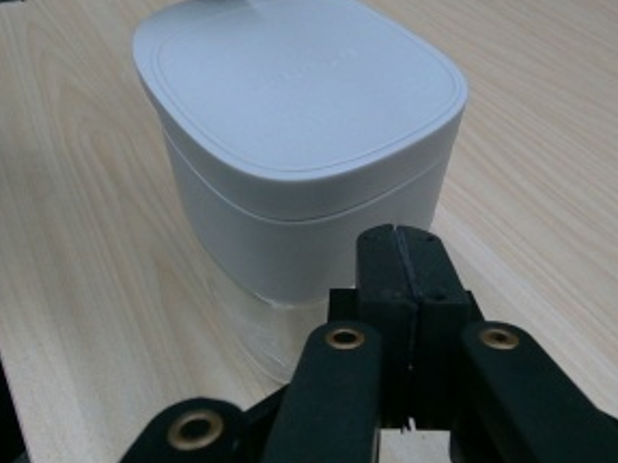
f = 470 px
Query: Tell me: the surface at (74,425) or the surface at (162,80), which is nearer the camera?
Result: The surface at (162,80) is closest.
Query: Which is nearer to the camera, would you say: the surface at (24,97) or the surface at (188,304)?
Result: Looks like the surface at (188,304).
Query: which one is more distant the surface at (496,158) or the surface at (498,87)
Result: The more distant is the surface at (498,87).
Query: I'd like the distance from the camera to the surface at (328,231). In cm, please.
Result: 9.7 centimeters from the camera.
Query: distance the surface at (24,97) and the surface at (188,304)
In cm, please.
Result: The distance is about 18.3 centimeters.
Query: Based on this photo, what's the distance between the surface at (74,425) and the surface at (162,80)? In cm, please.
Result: ~13.3 centimeters
